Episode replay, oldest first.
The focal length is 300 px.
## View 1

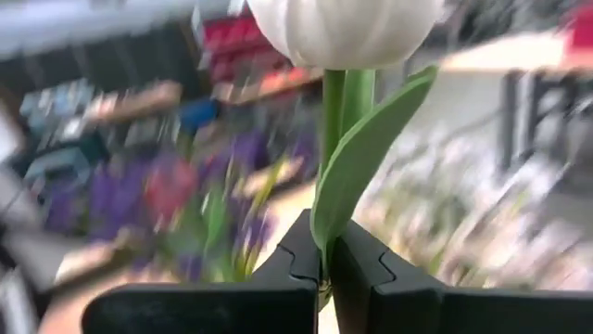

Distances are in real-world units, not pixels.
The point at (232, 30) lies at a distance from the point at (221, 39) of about nineteen centimetres.
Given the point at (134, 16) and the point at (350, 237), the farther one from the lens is the point at (134, 16).
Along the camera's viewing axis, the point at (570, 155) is two hundred seven centimetres out.
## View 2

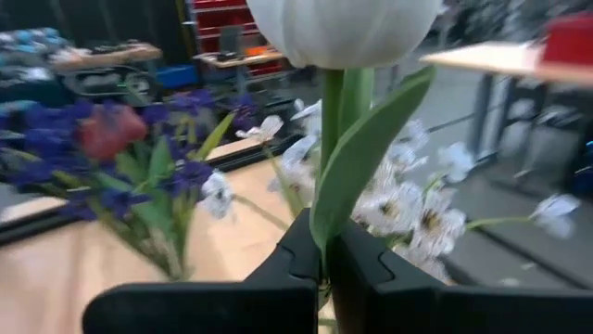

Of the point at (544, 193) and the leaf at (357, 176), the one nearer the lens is the leaf at (357, 176).
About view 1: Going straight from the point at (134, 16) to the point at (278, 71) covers one hundred ninety-seven centimetres.
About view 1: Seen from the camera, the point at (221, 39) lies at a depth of four hundred two centimetres.
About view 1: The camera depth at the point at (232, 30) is four hundred four centimetres.
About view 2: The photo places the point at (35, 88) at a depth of two hundred nine centimetres.
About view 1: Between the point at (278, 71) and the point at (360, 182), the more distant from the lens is the point at (278, 71).
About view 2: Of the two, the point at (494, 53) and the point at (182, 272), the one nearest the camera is the point at (182, 272).
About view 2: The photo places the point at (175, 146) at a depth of thirty-two centimetres.
